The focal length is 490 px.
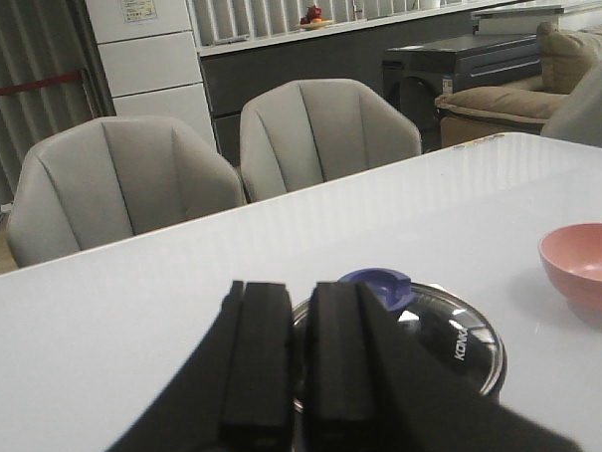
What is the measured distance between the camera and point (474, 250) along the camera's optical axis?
0.660 metres

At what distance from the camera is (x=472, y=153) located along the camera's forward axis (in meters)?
1.021

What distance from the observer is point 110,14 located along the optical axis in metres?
2.794

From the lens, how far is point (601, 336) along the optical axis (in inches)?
18.81

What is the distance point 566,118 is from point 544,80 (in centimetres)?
99.2

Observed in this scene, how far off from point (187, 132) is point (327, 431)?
1.125 metres

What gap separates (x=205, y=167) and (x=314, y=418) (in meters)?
1.066

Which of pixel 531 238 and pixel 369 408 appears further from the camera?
pixel 531 238

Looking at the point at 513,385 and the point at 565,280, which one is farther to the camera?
the point at 565,280

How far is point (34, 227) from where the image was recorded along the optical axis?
3.187ft

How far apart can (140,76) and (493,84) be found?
2041 millimetres

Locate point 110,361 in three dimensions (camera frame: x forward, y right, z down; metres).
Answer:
(0.556, -0.212, 0.151)

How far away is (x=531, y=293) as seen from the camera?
0.552 m

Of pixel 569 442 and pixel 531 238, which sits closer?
pixel 569 442

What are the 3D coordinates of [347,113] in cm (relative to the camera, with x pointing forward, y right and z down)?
(127.4, 12.3, -29.5)

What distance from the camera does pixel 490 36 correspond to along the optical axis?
7.364 ft

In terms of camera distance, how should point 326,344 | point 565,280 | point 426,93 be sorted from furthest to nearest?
1. point 426,93
2. point 565,280
3. point 326,344

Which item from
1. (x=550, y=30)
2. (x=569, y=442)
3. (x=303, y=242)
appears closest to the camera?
(x=569, y=442)

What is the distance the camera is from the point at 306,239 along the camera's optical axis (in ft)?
2.509

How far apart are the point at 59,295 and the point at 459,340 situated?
586mm

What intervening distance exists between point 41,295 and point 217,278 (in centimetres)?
26.5

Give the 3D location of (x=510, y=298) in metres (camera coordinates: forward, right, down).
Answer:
(0.550, 0.233, 0.079)

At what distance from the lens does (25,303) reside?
2.325ft
